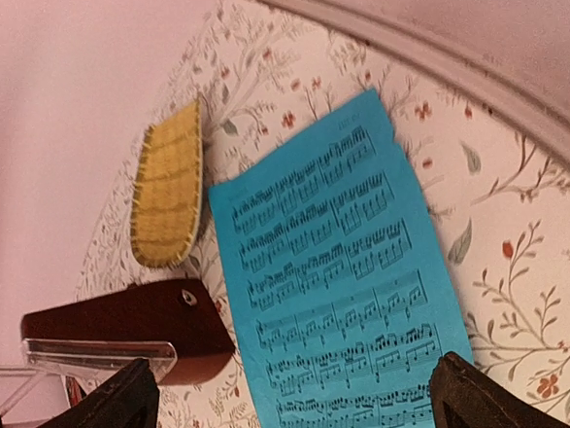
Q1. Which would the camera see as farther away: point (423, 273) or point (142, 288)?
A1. point (142, 288)

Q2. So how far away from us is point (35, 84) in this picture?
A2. approx. 38.8 centimetres

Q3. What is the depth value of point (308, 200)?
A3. approx. 28.7 centimetres

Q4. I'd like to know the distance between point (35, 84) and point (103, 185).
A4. approx. 24.5 centimetres

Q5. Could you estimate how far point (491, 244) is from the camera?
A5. approx. 18.7 centimetres

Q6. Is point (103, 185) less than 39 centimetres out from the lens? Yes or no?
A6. no

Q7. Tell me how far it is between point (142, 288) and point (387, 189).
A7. approx. 24.8 centimetres

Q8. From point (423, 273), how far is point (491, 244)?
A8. approx. 5.1 centimetres

